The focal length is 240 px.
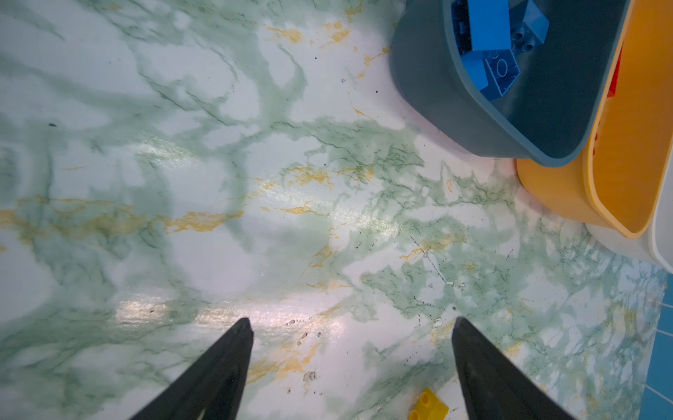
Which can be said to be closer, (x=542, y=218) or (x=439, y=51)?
(x=439, y=51)

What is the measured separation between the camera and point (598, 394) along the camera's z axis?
1.263ft

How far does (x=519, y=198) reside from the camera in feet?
0.844

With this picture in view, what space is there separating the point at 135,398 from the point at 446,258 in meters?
0.230

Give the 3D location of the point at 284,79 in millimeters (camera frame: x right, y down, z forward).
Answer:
(-41, -68, 147)

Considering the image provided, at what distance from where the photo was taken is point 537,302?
289 mm

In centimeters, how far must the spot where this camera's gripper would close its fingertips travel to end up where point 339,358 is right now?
10.7

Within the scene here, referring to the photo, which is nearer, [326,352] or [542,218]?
[326,352]

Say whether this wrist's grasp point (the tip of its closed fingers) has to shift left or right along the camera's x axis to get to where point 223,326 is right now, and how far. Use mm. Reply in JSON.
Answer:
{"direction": "left", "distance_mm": 77}

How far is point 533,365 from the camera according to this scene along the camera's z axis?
29.5 centimetres

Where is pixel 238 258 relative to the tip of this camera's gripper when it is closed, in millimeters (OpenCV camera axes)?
(-68, -14, 50)

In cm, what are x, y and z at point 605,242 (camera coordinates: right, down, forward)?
(34.2, 6.1, 31.7)

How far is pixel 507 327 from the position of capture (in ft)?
0.872

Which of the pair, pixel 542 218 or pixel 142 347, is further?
pixel 542 218

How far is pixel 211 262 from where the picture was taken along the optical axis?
0.454ft

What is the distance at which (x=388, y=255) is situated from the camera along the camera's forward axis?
19.1 cm

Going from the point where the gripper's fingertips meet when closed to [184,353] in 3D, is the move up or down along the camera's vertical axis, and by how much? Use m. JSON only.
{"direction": "down", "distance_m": 0.035}

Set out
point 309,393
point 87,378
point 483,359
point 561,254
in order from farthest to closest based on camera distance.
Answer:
point 561,254
point 309,393
point 87,378
point 483,359

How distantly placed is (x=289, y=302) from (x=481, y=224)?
0.192 metres

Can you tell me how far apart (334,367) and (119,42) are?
225 mm

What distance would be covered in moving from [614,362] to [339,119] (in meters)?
0.609

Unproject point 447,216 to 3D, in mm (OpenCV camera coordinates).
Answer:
(88, 18, 215)

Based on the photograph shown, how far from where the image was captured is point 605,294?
37.0 centimetres

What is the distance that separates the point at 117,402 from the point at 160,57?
17.1 centimetres

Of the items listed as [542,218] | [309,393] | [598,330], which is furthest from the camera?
[598,330]

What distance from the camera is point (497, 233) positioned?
246 millimetres

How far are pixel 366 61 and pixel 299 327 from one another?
0.183m
